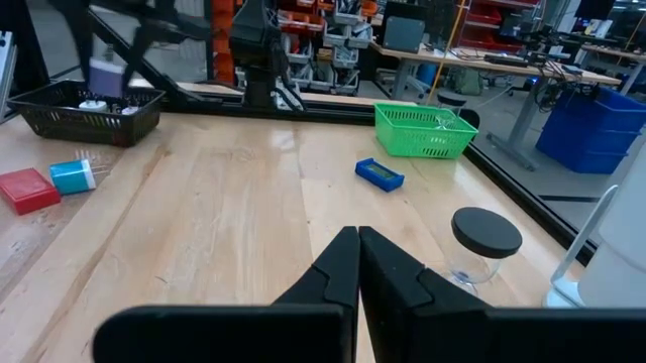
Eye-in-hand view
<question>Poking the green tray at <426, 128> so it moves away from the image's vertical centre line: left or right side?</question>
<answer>left</answer>
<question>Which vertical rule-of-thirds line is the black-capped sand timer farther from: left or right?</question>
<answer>left</answer>
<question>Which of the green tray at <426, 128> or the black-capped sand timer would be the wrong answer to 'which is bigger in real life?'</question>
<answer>the black-capped sand timer</answer>
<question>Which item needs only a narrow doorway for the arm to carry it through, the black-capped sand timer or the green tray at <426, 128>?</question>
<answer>the black-capped sand timer</answer>
